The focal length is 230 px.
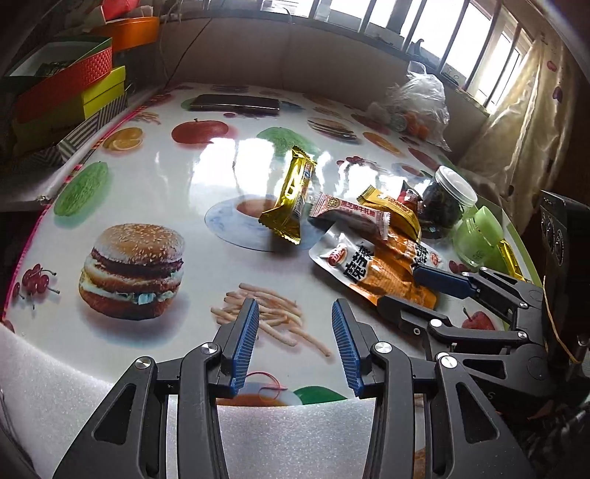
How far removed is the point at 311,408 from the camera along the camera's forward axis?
11.2cm

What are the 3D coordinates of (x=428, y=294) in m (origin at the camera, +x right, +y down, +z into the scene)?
(0.123, 0.043, 0.177)

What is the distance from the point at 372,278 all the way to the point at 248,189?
140 mm

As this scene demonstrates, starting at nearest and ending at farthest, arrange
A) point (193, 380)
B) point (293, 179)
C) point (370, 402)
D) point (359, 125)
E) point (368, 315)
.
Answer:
point (193, 380), point (370, 402), point (368, 315), point (293, 179), point (359, 125)

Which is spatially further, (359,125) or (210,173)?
(359,125)

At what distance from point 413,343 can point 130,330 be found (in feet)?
0.690

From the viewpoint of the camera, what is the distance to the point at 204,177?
0.695 feet

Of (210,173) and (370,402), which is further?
(210,173)

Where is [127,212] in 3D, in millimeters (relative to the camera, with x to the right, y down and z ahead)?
(-151, -32, 165)

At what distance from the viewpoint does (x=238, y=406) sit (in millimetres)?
107

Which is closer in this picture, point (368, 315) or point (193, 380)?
point (193, 380)

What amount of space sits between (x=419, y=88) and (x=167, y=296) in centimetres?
61.8

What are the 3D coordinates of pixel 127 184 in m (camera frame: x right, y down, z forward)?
(-0.171, -0.065, 0.183)

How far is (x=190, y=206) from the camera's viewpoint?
18.5 cm

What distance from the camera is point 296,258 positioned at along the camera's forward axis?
17.9 cm

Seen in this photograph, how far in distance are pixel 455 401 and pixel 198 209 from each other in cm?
21.1

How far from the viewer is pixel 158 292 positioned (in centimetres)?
13.6

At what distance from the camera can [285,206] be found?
0.178 meters

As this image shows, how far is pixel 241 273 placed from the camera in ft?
0.526

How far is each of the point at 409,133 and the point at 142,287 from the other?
63.7 cm

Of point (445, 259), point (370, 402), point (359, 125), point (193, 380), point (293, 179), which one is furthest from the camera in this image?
point (359, 125)

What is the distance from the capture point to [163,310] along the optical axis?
13.0 cm

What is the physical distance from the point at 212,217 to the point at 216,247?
0.104 ft
